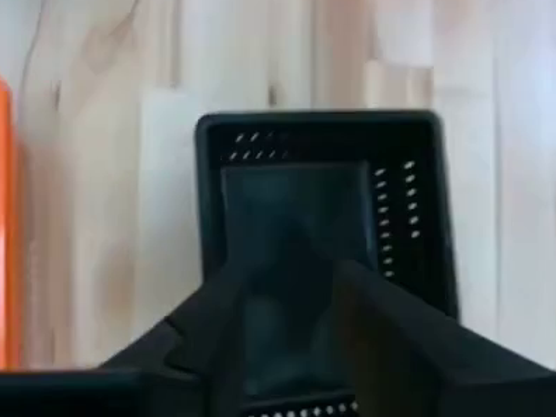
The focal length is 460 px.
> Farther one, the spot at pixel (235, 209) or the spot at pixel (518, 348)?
spot at pixel (518, 348)
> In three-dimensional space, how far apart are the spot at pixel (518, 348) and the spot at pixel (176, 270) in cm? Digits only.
21.5
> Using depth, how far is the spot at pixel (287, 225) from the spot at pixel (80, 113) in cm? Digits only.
12.7
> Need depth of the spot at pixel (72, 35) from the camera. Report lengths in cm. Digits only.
23.7
